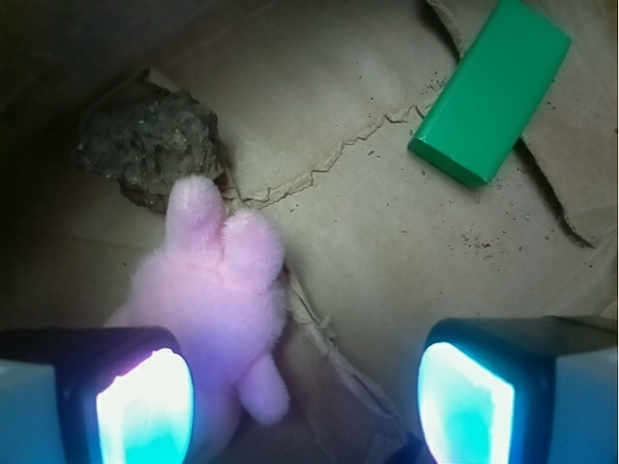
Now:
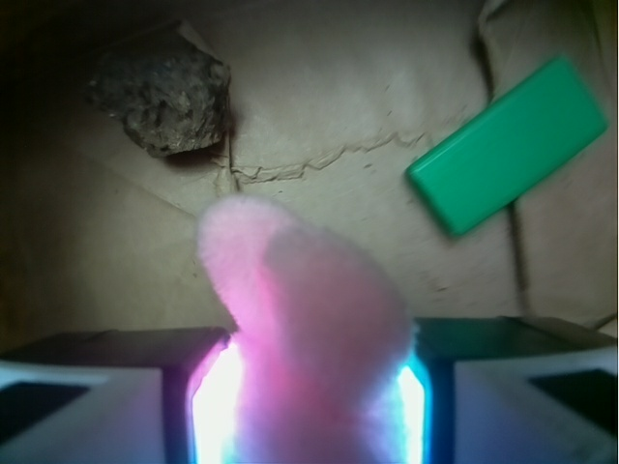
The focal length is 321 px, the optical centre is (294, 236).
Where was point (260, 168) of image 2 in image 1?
[269, 189]
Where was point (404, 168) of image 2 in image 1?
[406, 143]
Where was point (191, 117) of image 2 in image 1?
[191, 153]
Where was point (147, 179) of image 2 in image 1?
[156, 238]
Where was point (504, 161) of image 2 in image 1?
[496, 104]
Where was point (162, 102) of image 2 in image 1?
[158, 147]
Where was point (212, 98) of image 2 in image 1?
[206, 128]
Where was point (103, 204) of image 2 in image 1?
[116, 280]
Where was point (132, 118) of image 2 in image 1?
[130, 173]
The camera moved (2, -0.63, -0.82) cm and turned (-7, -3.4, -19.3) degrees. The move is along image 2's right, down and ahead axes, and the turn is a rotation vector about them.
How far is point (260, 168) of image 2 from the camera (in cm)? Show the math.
In image 1: (269, 189)
Lens distortion: small
Corrected for the turn = (269, 189) rotated by (7, 3.4, 19.3) degrees = (311, 146)
Disparity in x = 311 - 260 = 51 px
Pixels from centre = 311 - 294 = 17 px
Depth = (focal length * move right - pixels from centre * move ahead) / disparity = (321 * 2 - 17 * (-0.82)) / 51 = (642 - (-13.94)) / 51 = 655.94 / 51 = 12.9 cm
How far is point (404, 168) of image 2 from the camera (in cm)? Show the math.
In image 1: (406, 143)
Lens distortion: small
Corrected for the turn = (406, 143) rotated by (7, 3.4, 19.3) degrees = (465, 146)
Disparity in x = 465 - 404 = 61 px
Pixels from centre = 465 - 294 = 171 px
Depth = (focal length * move right - pixels from centre * move ahead) / disparity = (321 * 2 - 171 * (-0.82)) / 61 = (642 - (-140.22)) / 61 = 782.22 / 61 = 12.8 cm
